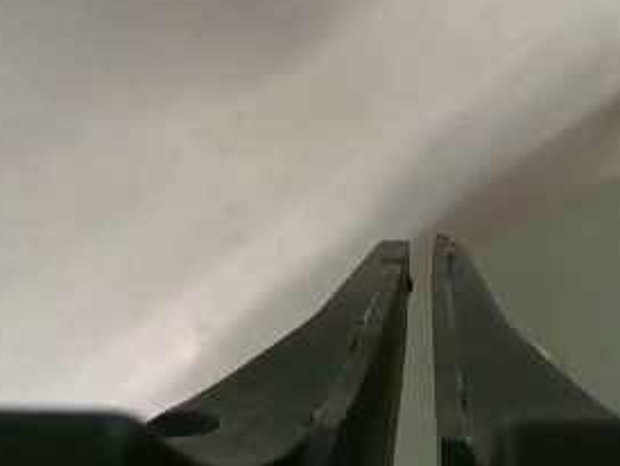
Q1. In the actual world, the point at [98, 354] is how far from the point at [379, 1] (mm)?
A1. 109 mm

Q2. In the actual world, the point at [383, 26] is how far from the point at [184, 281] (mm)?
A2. 78 mm

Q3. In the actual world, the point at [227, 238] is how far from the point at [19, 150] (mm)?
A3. 56 mm

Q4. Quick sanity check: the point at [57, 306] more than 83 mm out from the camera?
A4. yes

